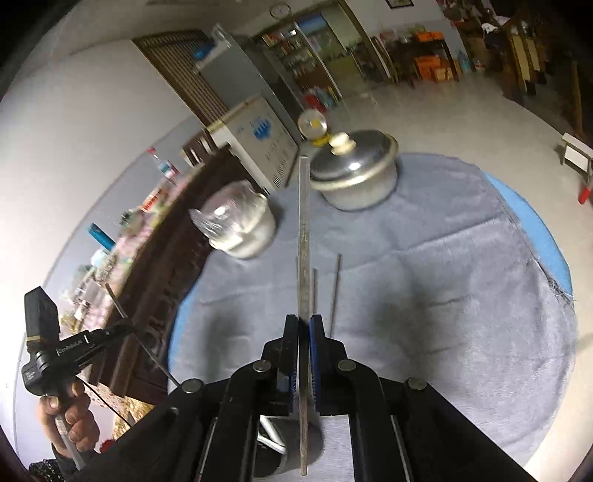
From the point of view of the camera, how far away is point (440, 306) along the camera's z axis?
26.9 cm

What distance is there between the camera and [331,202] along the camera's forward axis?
492 mm

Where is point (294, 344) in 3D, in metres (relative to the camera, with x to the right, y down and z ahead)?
(-0.003, 0.037, 0.095)

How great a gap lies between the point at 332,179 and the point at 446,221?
22.7cm

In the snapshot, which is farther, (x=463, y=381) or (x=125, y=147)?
(x=125, y=147)

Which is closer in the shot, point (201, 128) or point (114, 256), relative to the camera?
point (114, 256)

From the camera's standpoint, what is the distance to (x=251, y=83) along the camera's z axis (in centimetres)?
208.1

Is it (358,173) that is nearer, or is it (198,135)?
(358,173)

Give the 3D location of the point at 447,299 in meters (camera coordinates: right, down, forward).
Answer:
(0.207, 0.054, 0.268)

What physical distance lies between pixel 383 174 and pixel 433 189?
113mm

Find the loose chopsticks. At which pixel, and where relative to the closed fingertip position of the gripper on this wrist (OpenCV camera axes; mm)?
(335, 293), offset (59, 18, 248)

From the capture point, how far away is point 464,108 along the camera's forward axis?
1.573m

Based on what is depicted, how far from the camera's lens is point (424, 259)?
32.5 centimetres

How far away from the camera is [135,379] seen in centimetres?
41.8

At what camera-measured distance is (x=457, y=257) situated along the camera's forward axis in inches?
11.50

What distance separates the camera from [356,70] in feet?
10.964

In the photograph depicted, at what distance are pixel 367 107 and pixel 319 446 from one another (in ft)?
11.704

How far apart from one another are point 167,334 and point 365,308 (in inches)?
21.22
